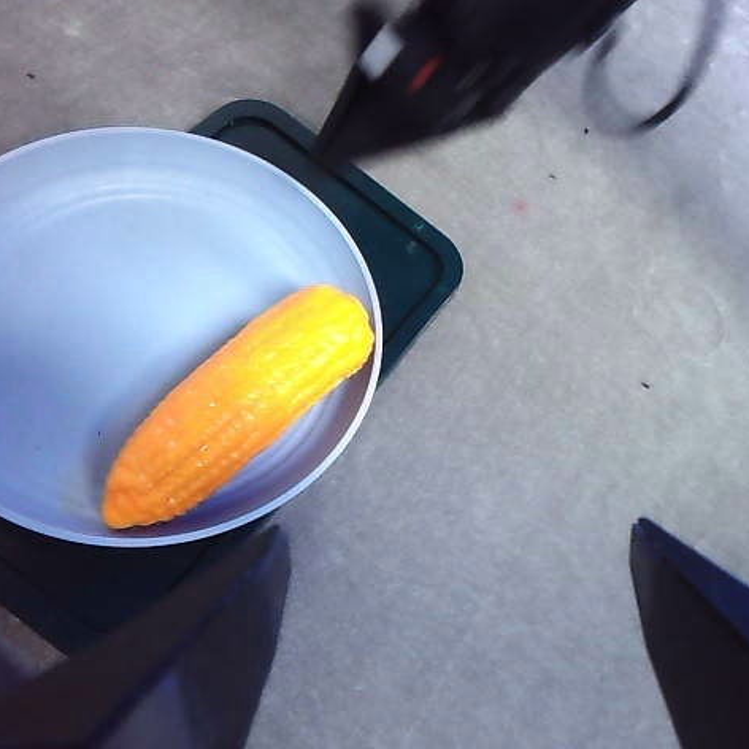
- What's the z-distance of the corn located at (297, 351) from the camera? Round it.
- Its depth is about 30 cm.
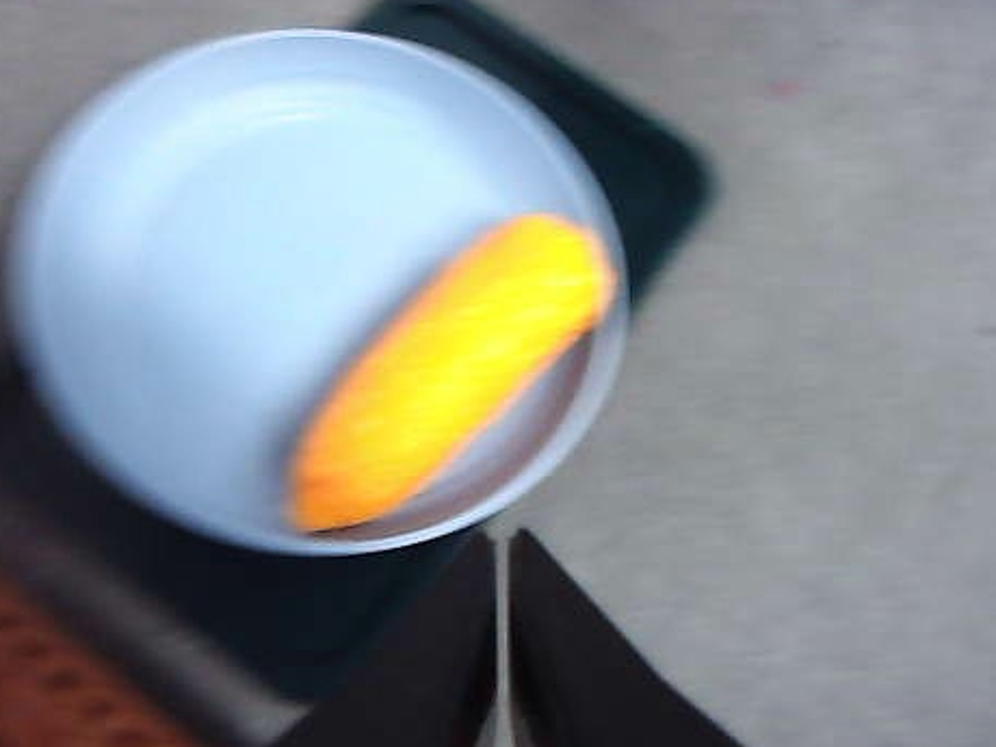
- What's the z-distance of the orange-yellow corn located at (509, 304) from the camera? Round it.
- Its depth is about 31 cm.
